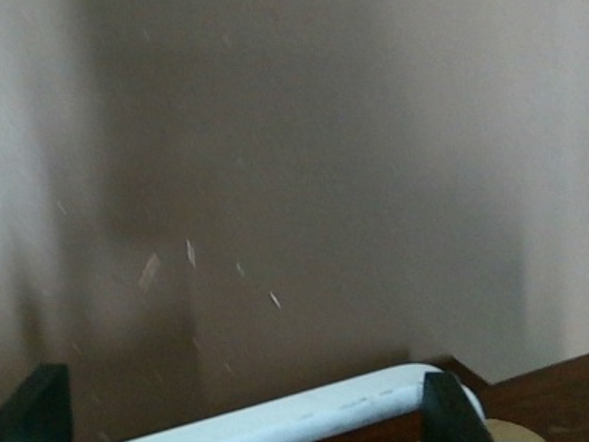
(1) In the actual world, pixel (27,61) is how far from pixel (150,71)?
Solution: 5.1 centimetres
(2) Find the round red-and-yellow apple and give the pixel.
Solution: I don't see any round red-and-yellow apple in this image.
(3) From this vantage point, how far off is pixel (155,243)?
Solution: 27.7 centimetres
